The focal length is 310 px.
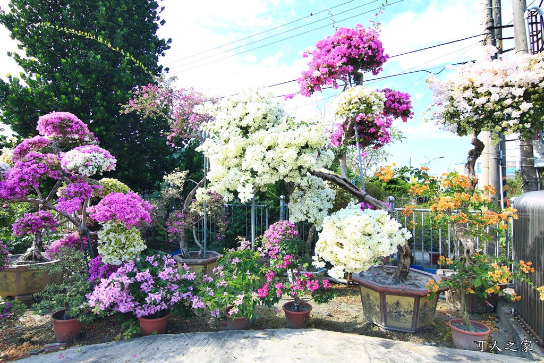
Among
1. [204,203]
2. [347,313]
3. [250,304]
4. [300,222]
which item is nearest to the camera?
[250,304]

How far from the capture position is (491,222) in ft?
10.6

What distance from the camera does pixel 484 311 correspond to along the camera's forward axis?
4156 millimetres

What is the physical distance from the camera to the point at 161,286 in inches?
145

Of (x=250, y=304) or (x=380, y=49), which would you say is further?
(x=380, y=49)

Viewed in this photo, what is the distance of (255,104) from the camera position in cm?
361

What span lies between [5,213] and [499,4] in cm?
1009

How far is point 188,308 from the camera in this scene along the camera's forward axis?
3.78 metres

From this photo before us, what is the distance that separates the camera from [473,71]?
3900 mm

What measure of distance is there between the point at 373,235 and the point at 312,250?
3.43 m

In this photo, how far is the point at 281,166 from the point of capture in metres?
3.34

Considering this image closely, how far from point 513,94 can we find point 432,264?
12.3ft

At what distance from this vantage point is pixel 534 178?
17.8 feet

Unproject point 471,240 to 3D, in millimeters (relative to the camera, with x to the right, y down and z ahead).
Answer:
(2556, 756, 3977)

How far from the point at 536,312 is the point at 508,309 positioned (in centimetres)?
89

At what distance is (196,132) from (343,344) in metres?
4.29

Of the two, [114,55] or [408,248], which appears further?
[114,55]

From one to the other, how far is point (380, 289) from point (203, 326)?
220cm

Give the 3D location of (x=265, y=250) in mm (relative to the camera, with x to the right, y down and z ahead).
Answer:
(-93, 957, 4336)

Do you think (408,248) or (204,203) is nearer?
(408,248)

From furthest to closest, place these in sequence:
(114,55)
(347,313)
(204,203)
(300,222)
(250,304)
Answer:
1. (114,55)
2. (300,222)
3. (204,203)
4. (347,313)
5. (250,304)

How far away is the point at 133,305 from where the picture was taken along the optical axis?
3500 millimetres

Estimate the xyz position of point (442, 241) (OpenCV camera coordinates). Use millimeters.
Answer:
(3693, 1287, 6711)
